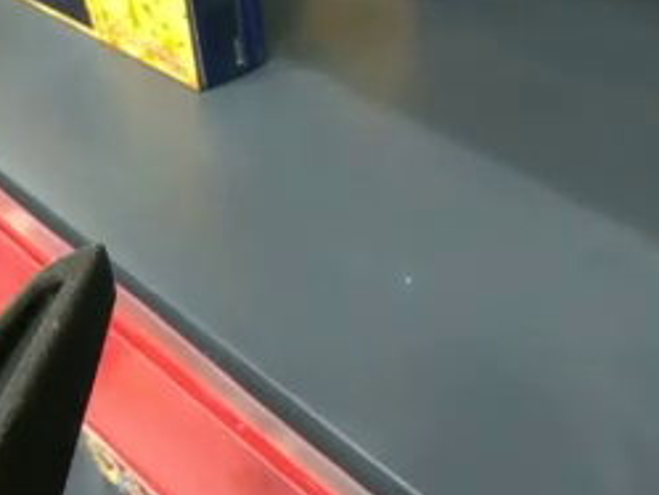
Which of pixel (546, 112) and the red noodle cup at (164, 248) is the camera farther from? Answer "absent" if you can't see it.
absent
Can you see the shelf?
yep
